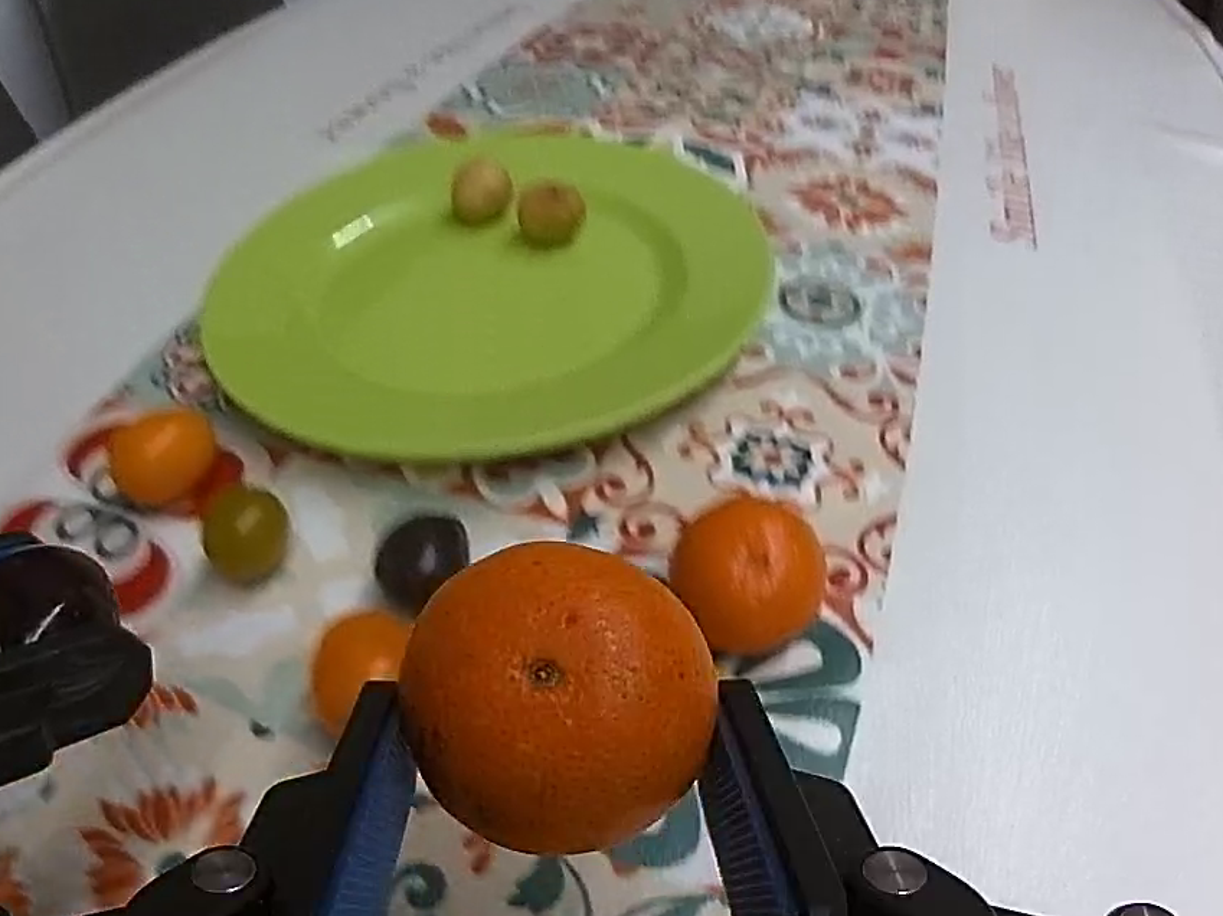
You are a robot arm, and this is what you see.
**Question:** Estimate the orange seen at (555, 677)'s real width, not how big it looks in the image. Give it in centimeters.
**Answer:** ~3.7 centimeters

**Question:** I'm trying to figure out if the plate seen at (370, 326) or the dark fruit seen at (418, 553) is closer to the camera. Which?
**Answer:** the dark fruit

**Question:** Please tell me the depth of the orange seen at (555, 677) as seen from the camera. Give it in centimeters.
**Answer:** ~9.6 centimeters

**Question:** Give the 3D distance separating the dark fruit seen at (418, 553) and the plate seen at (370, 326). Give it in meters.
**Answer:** ~0.129 meters

